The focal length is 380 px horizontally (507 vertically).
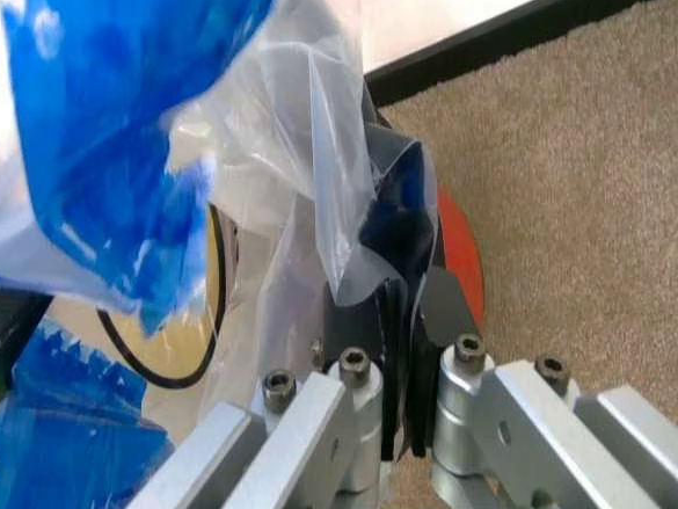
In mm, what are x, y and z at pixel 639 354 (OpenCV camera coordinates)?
(268, 67, 330)

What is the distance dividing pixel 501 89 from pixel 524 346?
226 mm

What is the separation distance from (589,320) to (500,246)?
3.92 inches

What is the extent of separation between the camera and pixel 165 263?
0.113 m

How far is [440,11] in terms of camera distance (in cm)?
40.4

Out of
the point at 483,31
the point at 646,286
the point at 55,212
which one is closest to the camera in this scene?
the point at 55,212

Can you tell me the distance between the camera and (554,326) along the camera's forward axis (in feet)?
1.209

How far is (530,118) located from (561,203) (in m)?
0.083

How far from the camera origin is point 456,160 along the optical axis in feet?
1.488

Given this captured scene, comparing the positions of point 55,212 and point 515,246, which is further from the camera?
point 515,246

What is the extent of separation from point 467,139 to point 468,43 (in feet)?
0.267

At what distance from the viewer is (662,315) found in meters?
0.329

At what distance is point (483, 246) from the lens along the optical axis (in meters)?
0.418

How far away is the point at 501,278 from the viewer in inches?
15.82

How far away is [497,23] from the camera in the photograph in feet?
1.357

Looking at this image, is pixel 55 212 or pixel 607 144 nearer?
pixel 55 212

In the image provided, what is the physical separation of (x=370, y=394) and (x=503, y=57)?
45.2 cm

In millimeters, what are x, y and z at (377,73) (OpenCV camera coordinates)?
(48, -170, 473)

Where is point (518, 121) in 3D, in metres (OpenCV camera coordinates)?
(0.205, -0.114, 0.428)

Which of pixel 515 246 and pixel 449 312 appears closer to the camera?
pixel 449 312

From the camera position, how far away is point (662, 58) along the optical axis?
370 millimetres

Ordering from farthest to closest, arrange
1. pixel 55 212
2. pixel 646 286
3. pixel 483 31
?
pixel 483 31
pixel 646 286
pixel 55 212

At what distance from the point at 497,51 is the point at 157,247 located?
44.6 centimetres
